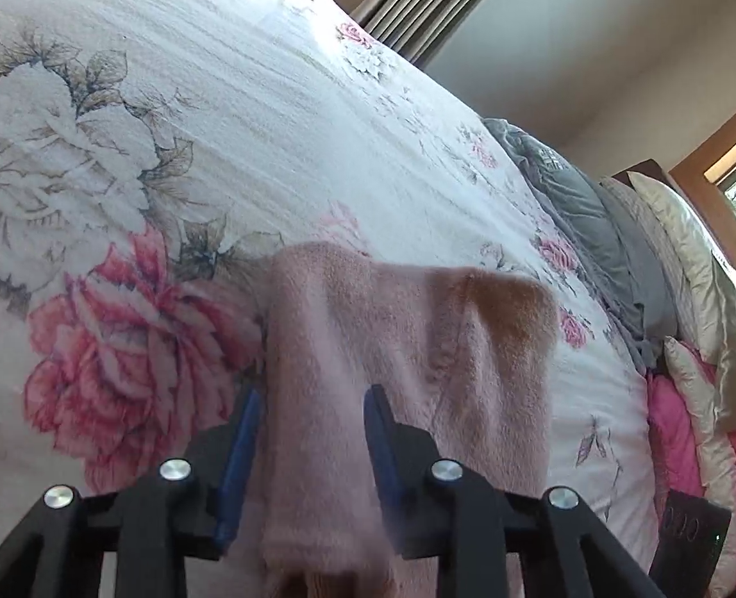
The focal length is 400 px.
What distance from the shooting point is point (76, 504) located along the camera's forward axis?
54 mm

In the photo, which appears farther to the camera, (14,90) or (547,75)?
(547,75)

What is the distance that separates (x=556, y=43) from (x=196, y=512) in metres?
2.061

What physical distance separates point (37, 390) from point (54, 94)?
17.6 centimetres

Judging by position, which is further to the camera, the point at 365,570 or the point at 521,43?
the point at 521,43

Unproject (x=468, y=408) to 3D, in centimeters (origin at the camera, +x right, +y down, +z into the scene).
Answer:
(5.6, 5.9, 20.6)

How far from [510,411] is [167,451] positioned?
0.185 metres

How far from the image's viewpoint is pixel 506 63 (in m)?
1.502

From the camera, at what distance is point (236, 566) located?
13.7cm

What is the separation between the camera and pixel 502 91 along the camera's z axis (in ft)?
5.342

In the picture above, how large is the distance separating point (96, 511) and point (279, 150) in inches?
10.85

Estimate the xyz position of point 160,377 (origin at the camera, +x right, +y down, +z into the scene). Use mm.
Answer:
(-91, 35, 155)

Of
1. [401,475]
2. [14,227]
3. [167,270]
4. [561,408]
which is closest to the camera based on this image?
[401,475]

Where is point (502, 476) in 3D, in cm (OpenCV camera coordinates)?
(7.9, 9.8, 19.8)

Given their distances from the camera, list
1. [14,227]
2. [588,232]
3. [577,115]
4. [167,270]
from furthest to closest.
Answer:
1. [577,115]
2. [588,232]
3. [167,270]
4. [14,227]

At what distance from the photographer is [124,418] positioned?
5.33 inches

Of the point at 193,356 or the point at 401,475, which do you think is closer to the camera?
the point at 401,475

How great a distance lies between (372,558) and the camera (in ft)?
0.428

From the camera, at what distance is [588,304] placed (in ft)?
2.221

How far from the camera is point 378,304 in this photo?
0.683 feet

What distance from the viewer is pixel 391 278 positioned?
225mm

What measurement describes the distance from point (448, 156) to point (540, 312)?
46.8 centimetres

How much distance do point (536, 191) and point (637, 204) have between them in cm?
40.1
